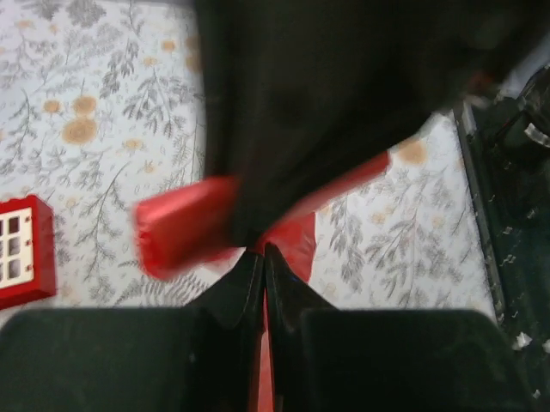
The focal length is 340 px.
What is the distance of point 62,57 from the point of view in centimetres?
44.9

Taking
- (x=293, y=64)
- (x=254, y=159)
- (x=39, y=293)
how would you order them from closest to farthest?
(x=293, y=64) < (x=254, y=159) < (x=39, y=293)

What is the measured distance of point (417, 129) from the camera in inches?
3.81

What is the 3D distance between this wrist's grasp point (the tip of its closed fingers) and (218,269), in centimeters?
20.2

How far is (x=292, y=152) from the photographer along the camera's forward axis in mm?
86

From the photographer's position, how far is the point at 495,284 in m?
0.354

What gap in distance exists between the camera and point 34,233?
0.313 metres

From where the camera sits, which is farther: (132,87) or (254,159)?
(132,87)

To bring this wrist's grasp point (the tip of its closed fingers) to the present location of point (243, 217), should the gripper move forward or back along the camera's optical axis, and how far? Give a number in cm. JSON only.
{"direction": "back", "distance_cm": 3.4}

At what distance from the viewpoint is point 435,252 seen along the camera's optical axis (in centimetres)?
36.3

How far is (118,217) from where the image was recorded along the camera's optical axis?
0.357 metres

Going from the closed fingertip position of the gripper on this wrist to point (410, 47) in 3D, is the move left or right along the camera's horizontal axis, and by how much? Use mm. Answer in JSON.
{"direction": "right", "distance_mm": 28}

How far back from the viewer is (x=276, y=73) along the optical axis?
6.6cm

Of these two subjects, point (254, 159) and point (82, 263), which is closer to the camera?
point (254, 159)

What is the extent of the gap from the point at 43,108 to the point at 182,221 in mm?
416

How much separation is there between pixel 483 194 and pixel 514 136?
7.6cm

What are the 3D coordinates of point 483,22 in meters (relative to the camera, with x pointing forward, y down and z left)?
(0.060, -0.034, -0.039)

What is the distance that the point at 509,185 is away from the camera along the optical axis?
40.1 cm

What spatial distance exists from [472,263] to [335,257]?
150 millimetres

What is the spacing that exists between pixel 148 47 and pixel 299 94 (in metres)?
0.479

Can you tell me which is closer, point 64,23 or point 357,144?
point 357,144

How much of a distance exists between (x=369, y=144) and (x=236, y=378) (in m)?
0.071

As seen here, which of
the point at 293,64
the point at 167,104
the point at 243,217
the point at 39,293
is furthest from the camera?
the point at 167,104

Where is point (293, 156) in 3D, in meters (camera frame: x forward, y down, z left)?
(0.088, -0.014, -0.007)

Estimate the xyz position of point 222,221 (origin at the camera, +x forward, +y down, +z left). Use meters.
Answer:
(0.114, 0.004, 0.015)

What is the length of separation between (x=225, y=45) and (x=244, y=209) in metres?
0.053

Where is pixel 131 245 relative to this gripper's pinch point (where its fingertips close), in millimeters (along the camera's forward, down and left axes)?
(196, 19, 139)
